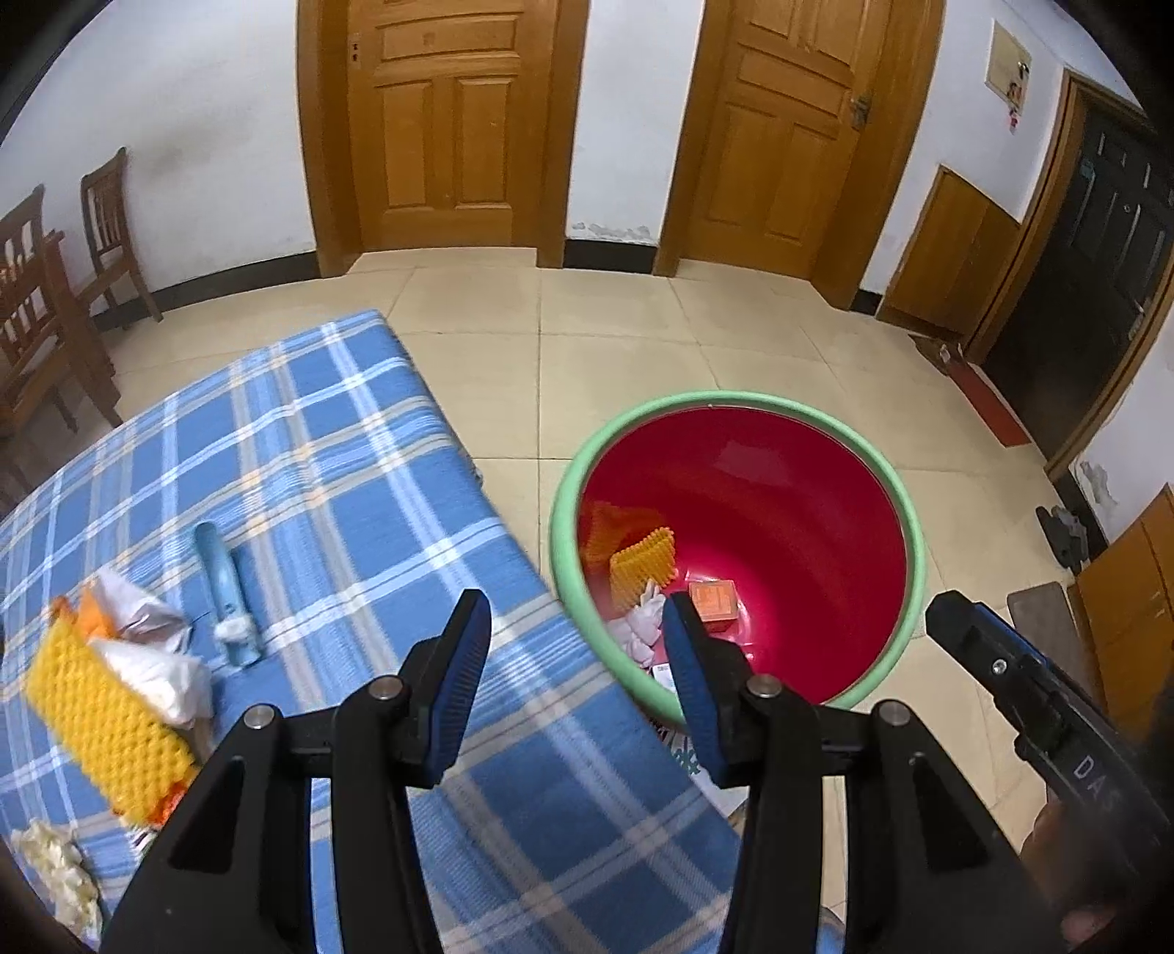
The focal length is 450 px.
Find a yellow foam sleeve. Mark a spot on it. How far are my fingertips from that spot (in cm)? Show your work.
Where the fingertips would meet: at (580, 603), depth: about 13.1 cm
Yellow foam sleeve: at (646, 561), depth: about 44.0 cm
Ahead = object depth - fingertip depth = 44.0 - 13.1 = 30.9 cm
Right of the fingertips: about 6.4 cm
Down from the fingertips: about 4.0 cm
Distance = sqrt(ahead^2 + right^2 + down^2) = sqrt(30.9^2 + 6.4^2 + 4.0^2) = 31.8 cm
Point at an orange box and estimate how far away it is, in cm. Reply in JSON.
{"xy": [715, 597], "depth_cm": 43.5}
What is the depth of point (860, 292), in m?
1.655
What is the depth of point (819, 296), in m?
1.771
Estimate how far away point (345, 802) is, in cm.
4.6
